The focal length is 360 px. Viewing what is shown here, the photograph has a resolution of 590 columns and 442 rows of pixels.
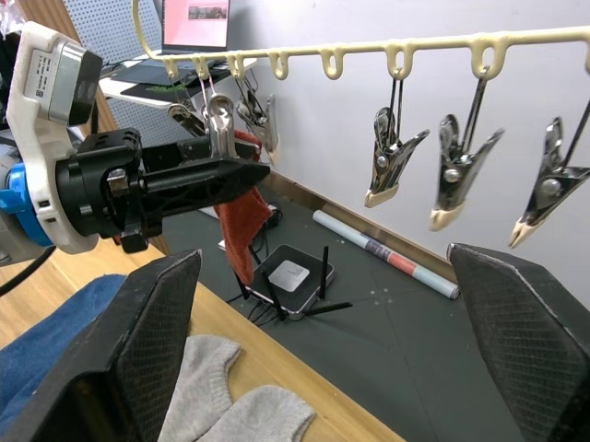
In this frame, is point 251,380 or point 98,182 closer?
point 98,182

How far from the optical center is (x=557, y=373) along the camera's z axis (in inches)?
2.52

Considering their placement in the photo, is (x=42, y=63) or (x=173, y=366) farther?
(x=42, y=63)

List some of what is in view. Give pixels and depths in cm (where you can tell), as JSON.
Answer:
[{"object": "rust red sock", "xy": [243, 226]}, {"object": "small router", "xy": [289, 276], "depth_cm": 113.9}]

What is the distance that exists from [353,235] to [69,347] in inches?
50.78

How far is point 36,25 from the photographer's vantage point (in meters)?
0.159

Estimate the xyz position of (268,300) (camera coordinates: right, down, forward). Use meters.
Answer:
(-0.081, 0.247, 1.091)

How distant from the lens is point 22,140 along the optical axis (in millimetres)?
167

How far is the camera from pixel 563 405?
0.204ft

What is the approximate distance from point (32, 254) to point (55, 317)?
25.0 cm

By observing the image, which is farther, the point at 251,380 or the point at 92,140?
the point at 251,380

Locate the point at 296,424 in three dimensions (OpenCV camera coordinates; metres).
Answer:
(0.001, 0.176, 0.306)

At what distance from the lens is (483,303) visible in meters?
0.088

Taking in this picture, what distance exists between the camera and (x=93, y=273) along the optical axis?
481 mm

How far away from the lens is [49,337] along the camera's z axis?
1.274 feet

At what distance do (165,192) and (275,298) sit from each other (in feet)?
2.847

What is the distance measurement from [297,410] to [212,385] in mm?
81

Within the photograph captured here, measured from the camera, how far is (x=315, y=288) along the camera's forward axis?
3.608 ft
